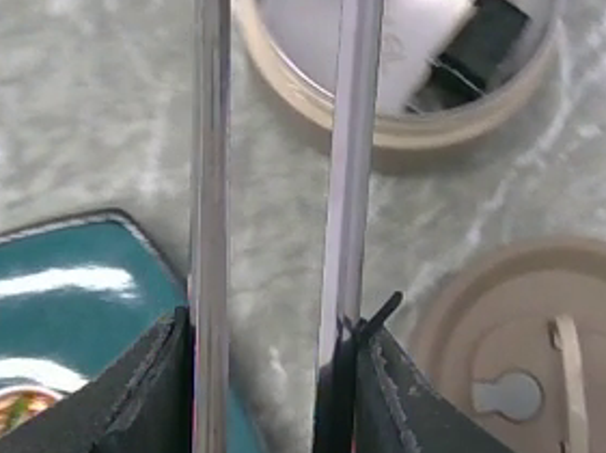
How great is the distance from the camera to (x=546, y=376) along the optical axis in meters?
0.298

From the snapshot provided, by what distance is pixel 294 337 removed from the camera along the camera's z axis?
0.313 metres

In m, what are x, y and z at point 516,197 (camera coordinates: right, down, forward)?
(0.084, -0.011, 0.331)

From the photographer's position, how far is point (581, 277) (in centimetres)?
31.1

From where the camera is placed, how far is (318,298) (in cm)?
31.7

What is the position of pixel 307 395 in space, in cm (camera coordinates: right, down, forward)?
(0.2, 6.2, 30.9)

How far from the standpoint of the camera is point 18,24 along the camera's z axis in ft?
1.100

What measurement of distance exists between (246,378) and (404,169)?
10.0 centimetres

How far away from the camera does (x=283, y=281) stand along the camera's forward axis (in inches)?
12.51

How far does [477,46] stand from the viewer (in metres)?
0.289

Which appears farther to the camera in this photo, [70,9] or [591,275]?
[70,9]

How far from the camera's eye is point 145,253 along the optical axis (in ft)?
0.959

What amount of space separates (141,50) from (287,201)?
0.084 m

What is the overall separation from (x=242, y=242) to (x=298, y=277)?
0.025 meters

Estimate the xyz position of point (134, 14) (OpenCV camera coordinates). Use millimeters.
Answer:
(-67, -85, 339)

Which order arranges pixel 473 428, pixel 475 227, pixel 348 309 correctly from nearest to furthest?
1. pixel 473 428
2. pixel 348 309
3. pixel 475 227

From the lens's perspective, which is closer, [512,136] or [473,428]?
[473,428]

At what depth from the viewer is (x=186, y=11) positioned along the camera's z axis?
341 millimetres

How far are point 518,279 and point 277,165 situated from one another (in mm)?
101

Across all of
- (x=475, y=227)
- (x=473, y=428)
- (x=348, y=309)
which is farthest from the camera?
(x=475, y=227)

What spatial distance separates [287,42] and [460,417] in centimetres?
24.9

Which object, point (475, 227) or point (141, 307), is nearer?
point (141, 307)

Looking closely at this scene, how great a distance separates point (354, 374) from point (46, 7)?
259 millimetres
